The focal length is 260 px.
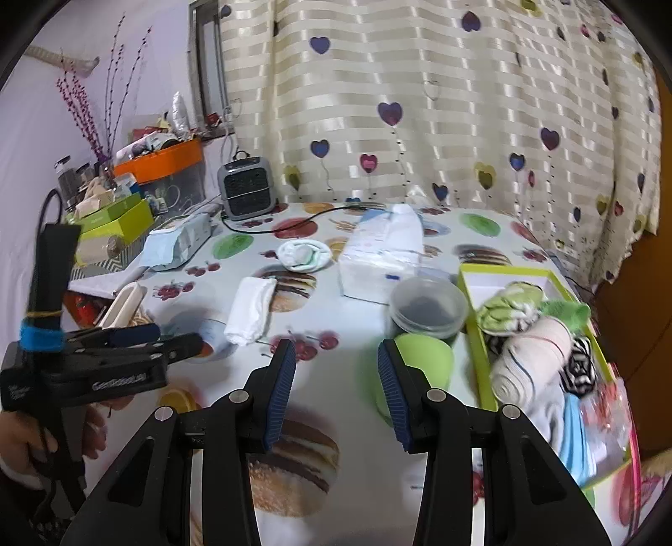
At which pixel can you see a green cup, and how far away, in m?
[424,357], 0.162 m

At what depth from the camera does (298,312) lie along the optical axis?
11.65 inches

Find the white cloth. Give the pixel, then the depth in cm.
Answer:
(250,311), 27.3 cm

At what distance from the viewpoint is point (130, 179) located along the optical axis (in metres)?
0.529

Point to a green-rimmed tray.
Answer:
(473, 303)

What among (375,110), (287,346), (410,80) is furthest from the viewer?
(375,110)

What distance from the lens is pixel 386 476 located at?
146 millimetres

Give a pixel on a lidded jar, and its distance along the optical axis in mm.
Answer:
(429, 307), 203 mm

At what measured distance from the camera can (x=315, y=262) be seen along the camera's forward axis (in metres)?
0.341

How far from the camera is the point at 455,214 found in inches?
19.18

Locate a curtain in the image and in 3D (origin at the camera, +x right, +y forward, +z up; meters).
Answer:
[420, 105], at (0.200, 0.472, 0.407)

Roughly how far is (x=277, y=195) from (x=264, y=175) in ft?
0.485

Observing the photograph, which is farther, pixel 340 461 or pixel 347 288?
pixel 347 288

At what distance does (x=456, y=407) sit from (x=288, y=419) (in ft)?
0.533

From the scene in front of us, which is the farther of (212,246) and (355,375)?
(212,246)

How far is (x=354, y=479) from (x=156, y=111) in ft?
3.196

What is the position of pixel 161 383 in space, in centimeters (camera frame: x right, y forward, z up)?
(-10.3, 12.1, -6.1)

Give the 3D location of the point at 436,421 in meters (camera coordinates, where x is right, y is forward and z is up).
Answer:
(0.032, 0.068, -0.044)

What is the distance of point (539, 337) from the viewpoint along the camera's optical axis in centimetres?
14.1

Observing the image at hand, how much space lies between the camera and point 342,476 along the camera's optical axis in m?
0.150

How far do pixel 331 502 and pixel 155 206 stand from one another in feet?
2.639

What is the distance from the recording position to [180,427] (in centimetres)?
6.4
